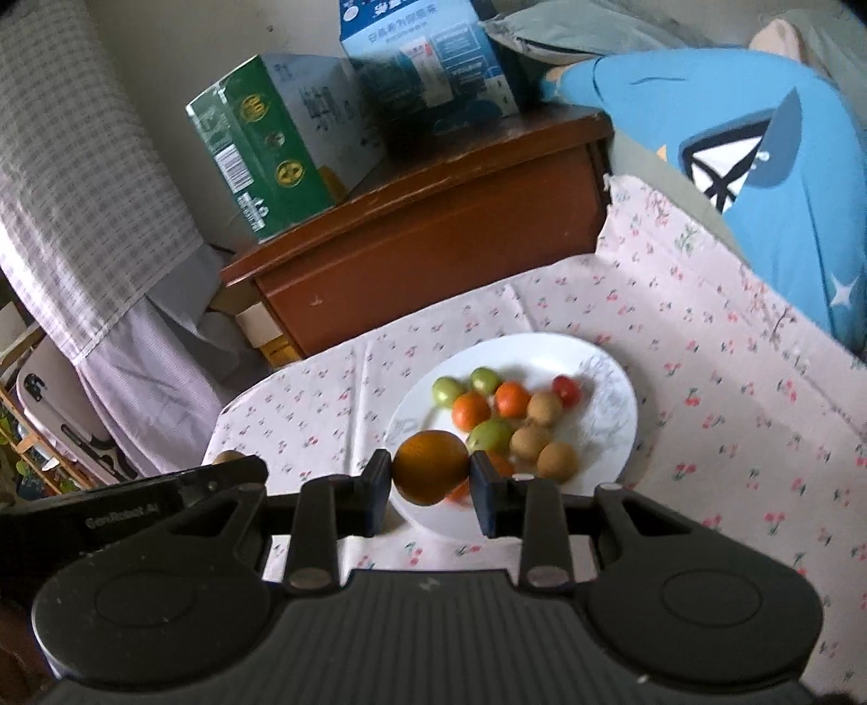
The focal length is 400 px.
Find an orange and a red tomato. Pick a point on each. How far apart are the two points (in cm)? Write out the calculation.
Orange: pixel (471, 410), depth: about 30.5 cm
Red tomato: pixel (564, 388), depth: about 29.3 cm
Offset across the image: about 7.2 cm
Depth offset = 30.5 - 29.3 = 1.2 cm
Total distance = sqrt(offset across the image^2 + depth offset^2) = sqrt(7.2^2 + 1.2^2) = 7.3 cm
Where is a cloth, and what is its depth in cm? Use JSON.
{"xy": [742, 444], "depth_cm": 20.8}
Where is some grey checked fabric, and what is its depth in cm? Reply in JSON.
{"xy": [95, 260], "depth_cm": 47.4}
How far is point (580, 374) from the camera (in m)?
0.313
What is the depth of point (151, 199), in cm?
55.2
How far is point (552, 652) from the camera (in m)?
0.040
